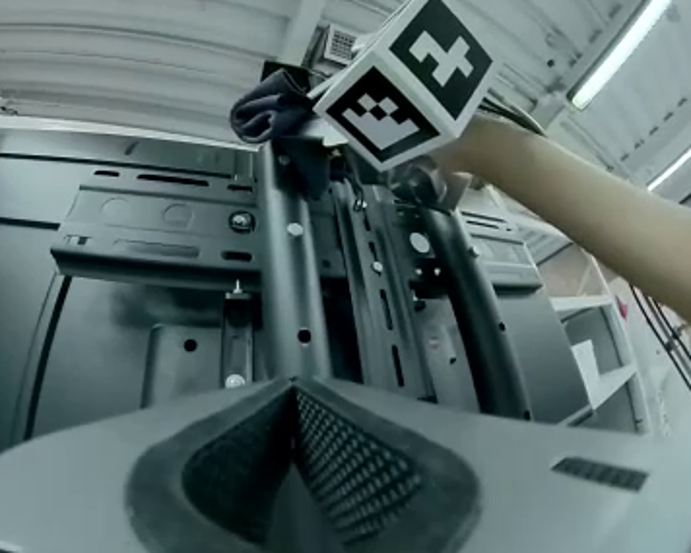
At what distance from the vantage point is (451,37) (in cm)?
12.4

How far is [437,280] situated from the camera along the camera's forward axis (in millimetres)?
361

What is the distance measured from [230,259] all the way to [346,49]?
1359 millimetres

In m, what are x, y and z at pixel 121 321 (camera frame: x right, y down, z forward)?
(-0.233, 0.055, 0.256)

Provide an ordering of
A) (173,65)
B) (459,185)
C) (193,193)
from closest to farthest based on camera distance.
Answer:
(459,185) → (193,193) → (173,65)

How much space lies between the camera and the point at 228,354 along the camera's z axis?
0.262 m

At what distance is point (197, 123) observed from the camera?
155.2 cm

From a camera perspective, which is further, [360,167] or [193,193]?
[193,193]

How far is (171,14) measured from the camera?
955mm

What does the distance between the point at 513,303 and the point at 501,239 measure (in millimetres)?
154

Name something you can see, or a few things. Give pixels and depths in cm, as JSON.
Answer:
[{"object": "cloth", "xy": [270, 99], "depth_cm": 21.8}, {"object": "column", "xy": [292, 257], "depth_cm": 23.2}]

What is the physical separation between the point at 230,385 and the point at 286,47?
1.517 m

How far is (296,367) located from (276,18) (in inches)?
66.10

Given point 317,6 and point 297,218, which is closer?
point 297,218

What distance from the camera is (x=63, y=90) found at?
106.1 centimetres

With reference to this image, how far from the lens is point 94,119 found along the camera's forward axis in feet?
3.974

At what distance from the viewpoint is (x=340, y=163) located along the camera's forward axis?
282 millimetres

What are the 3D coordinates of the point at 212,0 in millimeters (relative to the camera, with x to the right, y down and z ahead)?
(-604, -1356, 962)
